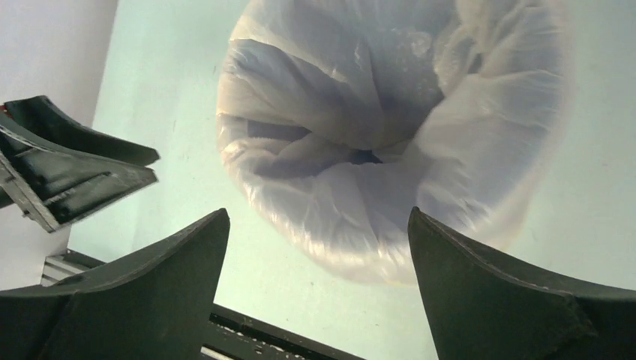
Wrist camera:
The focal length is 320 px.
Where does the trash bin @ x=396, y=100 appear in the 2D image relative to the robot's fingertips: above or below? above
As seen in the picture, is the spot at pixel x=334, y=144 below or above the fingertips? above
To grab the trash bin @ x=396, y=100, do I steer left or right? right
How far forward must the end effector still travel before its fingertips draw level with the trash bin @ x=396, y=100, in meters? 0.248
